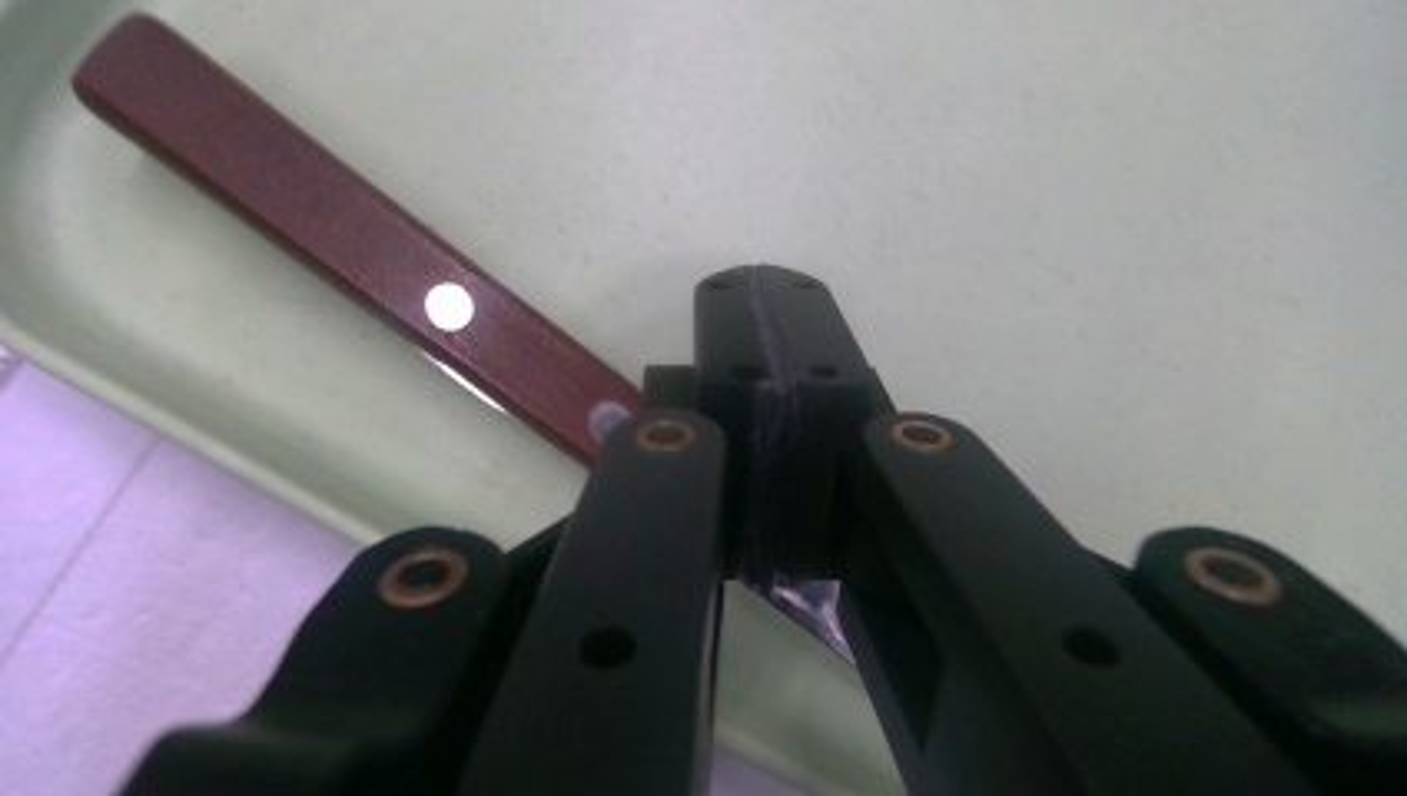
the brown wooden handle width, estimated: 1.5 centimetres
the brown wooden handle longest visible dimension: 8.7 centimetres
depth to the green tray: 11.7 centimetres
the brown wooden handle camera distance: 10.4 centimetres
